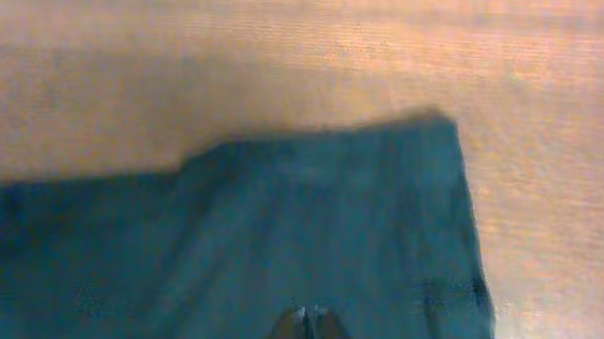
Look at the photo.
point (142, 136) camera depth ... 263 millimeters
point (257, 321) range from camera ... 225 millimeters
depth to point (477, 305) ... 212 millimeters
